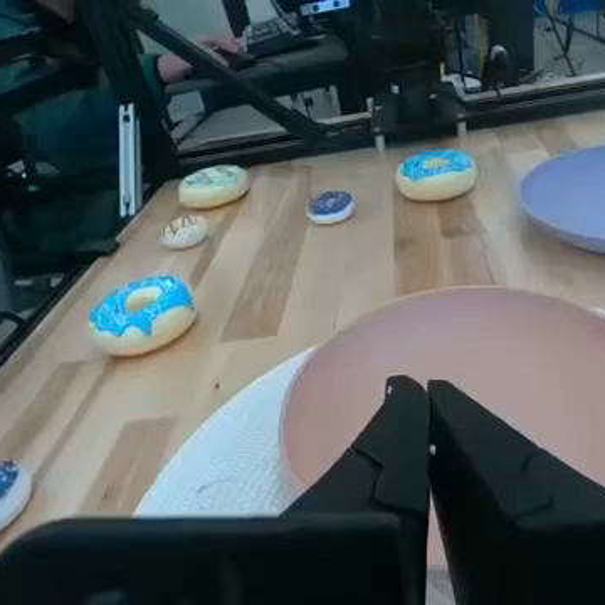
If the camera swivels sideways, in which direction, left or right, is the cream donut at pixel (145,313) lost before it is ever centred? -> right
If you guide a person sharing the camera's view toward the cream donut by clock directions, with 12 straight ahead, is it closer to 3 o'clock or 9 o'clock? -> 9 o'clock
